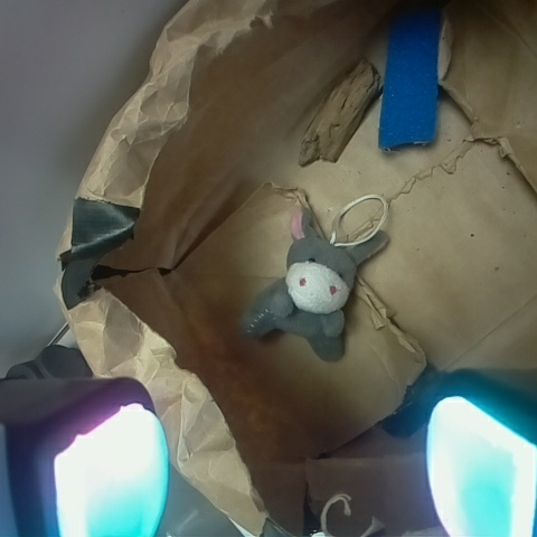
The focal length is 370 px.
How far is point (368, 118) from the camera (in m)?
0.206
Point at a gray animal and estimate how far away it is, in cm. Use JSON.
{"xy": [311, 290], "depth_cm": 18.3}
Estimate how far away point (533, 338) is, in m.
0.185
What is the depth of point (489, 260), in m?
0.196
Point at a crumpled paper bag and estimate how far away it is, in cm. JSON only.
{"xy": [143, 169], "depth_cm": 14.9}
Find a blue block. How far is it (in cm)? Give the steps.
Position in the image: (408, 77)
Opposite edges: (384, 77), (438, 81)
Apparent span = sqrt((438 - 384)^2 + (81 - 77)^2) = 54 px
True span ≈ 2.7 cm
Distance from the camera = focal length * true span / apparent span = 370 * 2.7 / 54 = 18.5 cm
